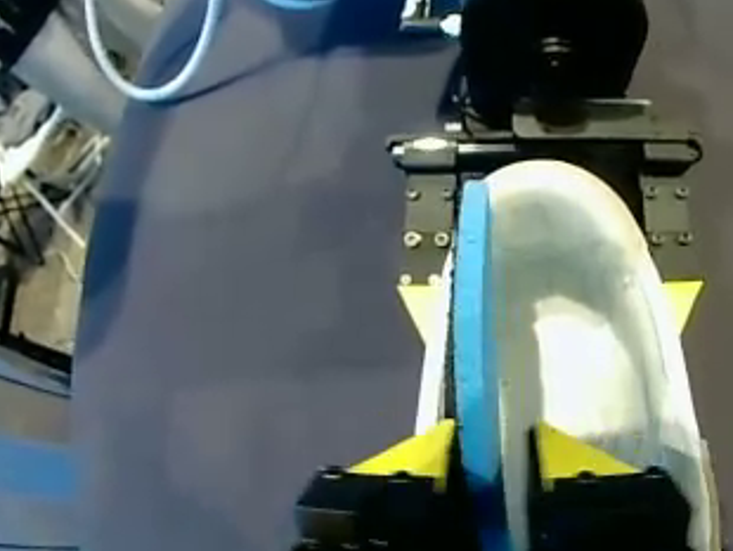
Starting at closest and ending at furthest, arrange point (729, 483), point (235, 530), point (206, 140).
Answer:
point (729, 483) → point (235, 530) → point (206, 140)

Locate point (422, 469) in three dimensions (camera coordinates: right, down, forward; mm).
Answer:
(10, 40, 97)

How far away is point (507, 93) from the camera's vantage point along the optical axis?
0.18 metres

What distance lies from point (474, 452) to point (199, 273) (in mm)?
270

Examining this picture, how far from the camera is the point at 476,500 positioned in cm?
9.5

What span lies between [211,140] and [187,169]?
29 mm

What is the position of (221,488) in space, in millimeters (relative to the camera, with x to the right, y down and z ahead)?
(-91, 123, 267)

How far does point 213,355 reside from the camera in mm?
297

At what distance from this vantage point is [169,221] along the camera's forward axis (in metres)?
0.36

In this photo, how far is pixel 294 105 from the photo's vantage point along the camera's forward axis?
13.52 inches

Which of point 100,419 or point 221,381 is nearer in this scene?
point 221,381

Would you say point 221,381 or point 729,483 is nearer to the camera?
point 729,483

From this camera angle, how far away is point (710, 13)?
23.5 centimetres

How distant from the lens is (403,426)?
0.23 m

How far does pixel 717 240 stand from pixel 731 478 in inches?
4.60

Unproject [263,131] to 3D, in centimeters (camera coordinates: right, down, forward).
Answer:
(-7.8, -10.1, 34.7)

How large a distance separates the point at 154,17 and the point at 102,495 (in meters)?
1.36

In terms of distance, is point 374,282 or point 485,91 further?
point 374,282

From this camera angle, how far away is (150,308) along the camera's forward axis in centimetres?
33.6

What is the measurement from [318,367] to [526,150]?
0.507 ft

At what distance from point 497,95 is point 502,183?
0.09m

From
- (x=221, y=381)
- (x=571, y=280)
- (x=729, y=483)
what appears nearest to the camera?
(x=571, y=280)

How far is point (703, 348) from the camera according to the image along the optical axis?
0.18 metres
